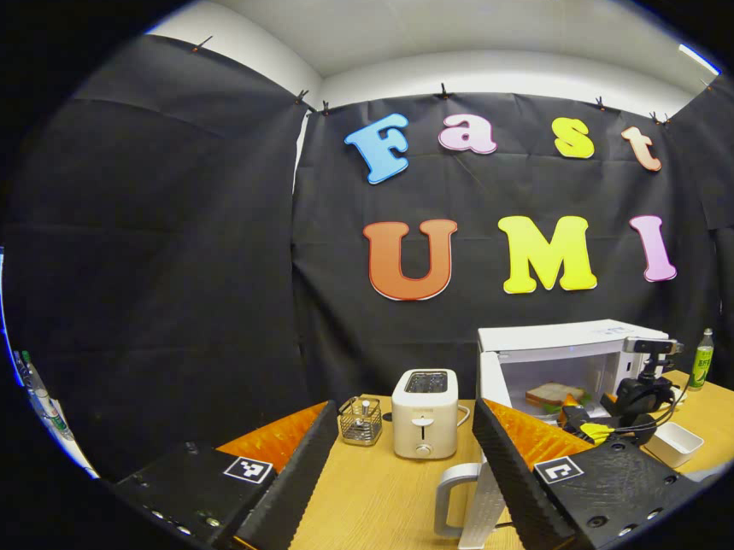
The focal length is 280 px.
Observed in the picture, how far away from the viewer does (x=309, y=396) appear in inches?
34.36

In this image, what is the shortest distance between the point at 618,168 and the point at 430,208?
0.812m

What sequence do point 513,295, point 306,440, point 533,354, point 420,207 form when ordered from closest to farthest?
point 306,440 < point 533,354 < point 513,295 < point 420,207

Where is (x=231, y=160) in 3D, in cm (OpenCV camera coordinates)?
(-44.8, -41.1, 73.1)

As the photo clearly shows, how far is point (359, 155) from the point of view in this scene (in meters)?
0.974

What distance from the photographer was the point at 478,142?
863 mm

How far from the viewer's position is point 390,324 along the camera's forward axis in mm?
847

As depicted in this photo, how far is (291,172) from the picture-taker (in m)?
0.933

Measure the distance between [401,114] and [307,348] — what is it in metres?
1.106

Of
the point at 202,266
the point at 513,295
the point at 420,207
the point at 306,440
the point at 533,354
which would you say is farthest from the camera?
the point at 420,207

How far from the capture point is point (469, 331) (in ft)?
2.563

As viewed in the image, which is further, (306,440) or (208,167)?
(208,167)

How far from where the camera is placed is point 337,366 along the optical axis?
2.908ft

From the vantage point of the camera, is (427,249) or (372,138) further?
(372,138)

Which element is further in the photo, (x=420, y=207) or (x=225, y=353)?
(x=420, y=207)

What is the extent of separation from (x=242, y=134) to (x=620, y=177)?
54.94 inches

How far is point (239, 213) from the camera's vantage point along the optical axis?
0.759m

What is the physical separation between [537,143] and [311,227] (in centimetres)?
93.7

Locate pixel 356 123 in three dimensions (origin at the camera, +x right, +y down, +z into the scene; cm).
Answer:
(-7.2, -72.4, 99.3)

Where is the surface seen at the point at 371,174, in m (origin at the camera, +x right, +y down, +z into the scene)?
(0.004, -0.419, 0.947)

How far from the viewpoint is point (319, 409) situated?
0.131 metres

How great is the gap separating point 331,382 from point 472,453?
0.590 metres

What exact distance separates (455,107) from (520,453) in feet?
4.104
